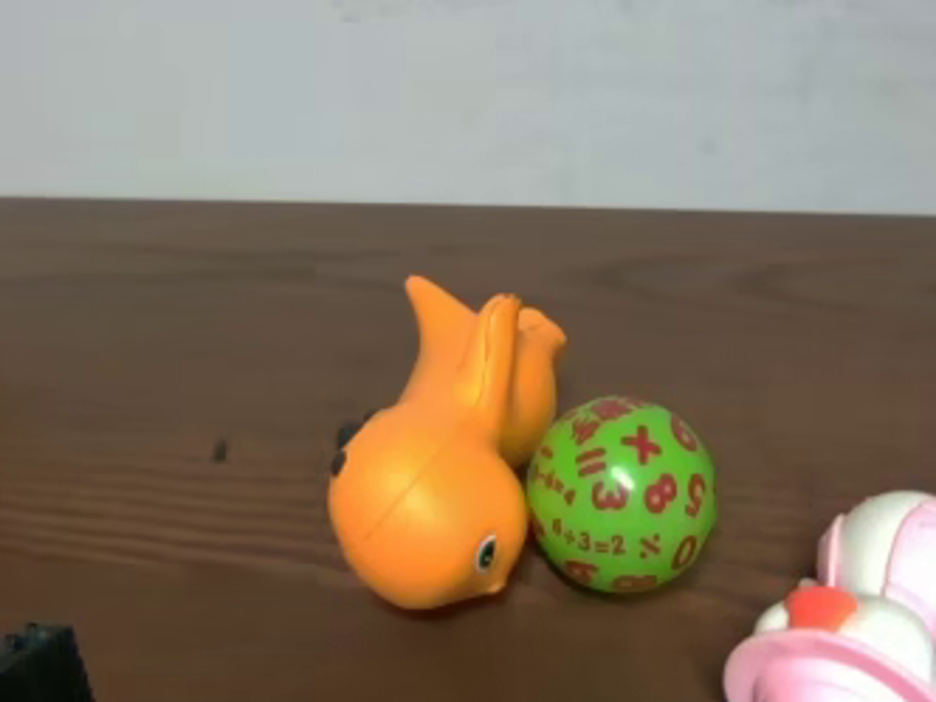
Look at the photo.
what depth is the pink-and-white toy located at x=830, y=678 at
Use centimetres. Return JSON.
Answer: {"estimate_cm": 24.5}
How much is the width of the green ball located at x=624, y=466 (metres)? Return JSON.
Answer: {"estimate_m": 0.062}
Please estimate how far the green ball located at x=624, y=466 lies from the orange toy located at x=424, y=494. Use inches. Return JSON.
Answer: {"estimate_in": 2.6}
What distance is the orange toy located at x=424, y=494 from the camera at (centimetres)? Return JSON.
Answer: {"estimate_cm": 29.5}
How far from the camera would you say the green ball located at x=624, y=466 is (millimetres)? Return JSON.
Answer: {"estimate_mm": 296}
